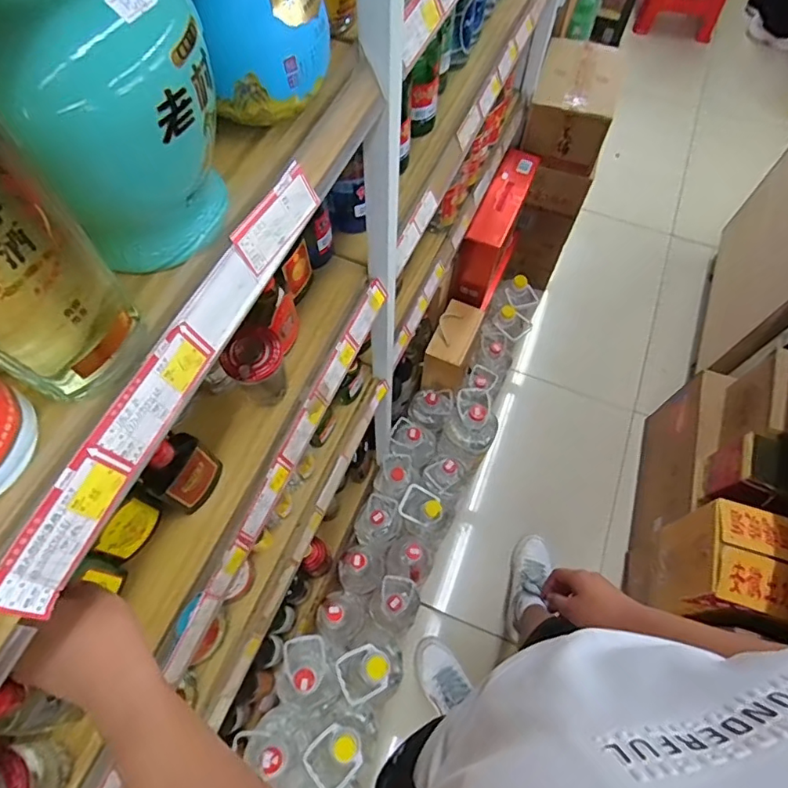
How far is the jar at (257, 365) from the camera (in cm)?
59.3
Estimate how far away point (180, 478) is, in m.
0.509
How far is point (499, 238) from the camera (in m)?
1.369
